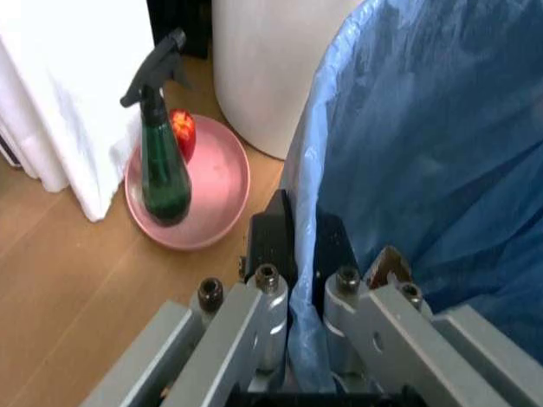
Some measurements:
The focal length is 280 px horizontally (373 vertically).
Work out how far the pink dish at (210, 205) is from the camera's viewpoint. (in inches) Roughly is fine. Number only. 19
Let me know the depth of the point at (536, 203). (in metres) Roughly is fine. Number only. 0.19
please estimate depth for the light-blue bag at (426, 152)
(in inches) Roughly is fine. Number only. 8
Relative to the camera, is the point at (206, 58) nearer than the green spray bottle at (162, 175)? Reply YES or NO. NO
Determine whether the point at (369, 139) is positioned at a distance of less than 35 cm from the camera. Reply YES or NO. YES
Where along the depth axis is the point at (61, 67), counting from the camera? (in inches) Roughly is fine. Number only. 12
